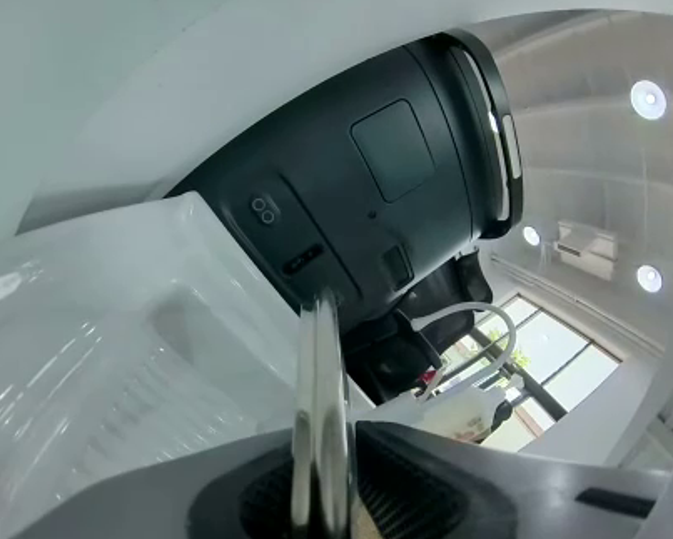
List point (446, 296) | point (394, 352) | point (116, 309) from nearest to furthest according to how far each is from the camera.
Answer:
1. point (116, 309)
2. point (394, 352)
3. point (446, 296)

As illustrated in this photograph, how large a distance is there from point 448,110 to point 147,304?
21.52 inches

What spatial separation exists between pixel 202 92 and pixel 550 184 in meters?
6.165

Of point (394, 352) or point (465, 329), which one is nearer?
point (394, 352)

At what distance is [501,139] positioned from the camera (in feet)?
1.346

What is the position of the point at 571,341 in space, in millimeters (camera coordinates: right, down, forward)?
(4921, 1358, 3932)

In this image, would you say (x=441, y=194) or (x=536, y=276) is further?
(x=536, y=276)

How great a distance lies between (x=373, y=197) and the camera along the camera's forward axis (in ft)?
1.503

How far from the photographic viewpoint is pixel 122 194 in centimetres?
22.4

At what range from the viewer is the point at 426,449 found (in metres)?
0.069

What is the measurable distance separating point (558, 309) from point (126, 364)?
665.2 centimetres

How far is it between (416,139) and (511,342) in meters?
0.407

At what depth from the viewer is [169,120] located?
19.2 cm

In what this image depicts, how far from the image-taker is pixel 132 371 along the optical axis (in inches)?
6.07

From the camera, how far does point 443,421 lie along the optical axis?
394 mm

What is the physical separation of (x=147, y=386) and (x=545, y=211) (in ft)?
21.813

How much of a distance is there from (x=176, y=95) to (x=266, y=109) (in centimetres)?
14.8

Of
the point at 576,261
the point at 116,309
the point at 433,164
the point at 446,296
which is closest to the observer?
the point at 116,309

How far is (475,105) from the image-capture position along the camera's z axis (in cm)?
41.2

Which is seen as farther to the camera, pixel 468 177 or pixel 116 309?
pixel 468 177

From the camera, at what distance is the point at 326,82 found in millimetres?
368

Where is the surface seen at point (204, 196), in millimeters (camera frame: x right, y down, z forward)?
(-216, -124, 388)

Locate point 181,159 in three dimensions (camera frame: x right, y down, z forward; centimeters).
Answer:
(-18.3, -13.5, 26.7)
